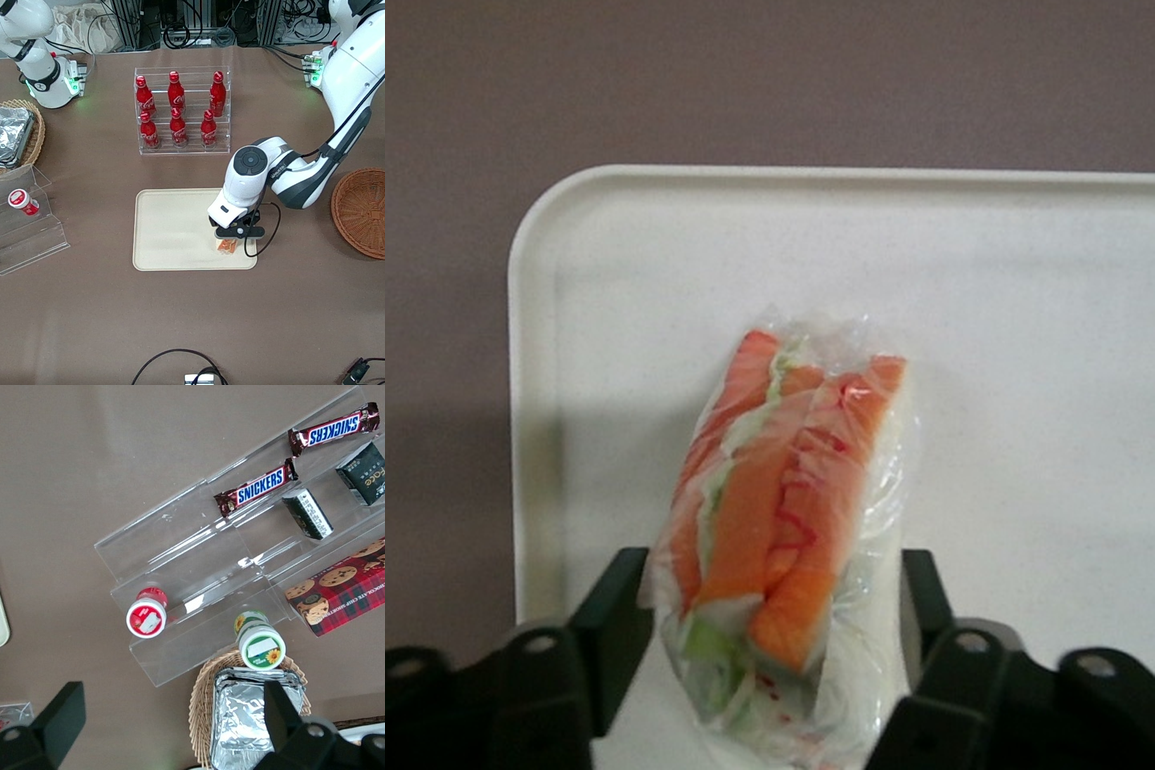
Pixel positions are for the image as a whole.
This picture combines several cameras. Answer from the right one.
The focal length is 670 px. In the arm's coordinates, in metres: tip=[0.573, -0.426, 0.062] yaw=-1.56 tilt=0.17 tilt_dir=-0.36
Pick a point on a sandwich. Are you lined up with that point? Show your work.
Sandwich: at (790, 511)
Going straight down, the gripper lands at: (779, 578)
Gap right in the image ≈ 0.002 m
Gap up in the image ≈ 0.023 m
Image right, in the arm's axes = (cos(yaw), sin(yaw)) = (cos(-1.56), sin(-1.56)) = (0.011, -1.000)
Image up, in the arm's axes = (-sin(yaw), cos(yaw)) = (1.000, 0.011)
Move = gap right × image right + gap up × image up = 0.002 × (0.011, -1.000) + 0.023 × (1.000, 0.011) = (0.023, -0.002) m
Goal = tip + move = (0.573, -0.426) + (0.023, -0.002) = (0.596, -0.428) m
Distance to move = √(0.023² + (-0.002)²) = 0.023 m
Lined up (within 0.02 m)? 0.023 ≥ 0.02, so no
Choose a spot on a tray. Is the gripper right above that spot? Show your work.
Tray: at (1134, 373)
Going straight down, the gripper lands at: (779, 578)
Gap right in the image ≈ 0.121 m
Gap up in the image ≈ 0.048 m
Image right, in the arm's axes = (cos(yaw), sin(yaw)) = (cos(-1.56), sin(-1.56)) = (0.011, -1.000)
Image up, in the arm's axes = (-sin(yaw), cos(yaw)) = (1.000, 0.011)
Move = gap right × image right + gap up × image up = 0.121 × (0.011, -1.000) + 0.048 × (1.000, 0.011) = (0.049, -0.120) m
Goal = tip + move = (0.573, -0.426) + (0.049, -0.120) = (0.622, -0.546) m
Distance to move = √(0.049² + (-0.120)²) = 0.130 m
Lined up (within 0.02 m)? 0.130 ≥ 0.02, so no
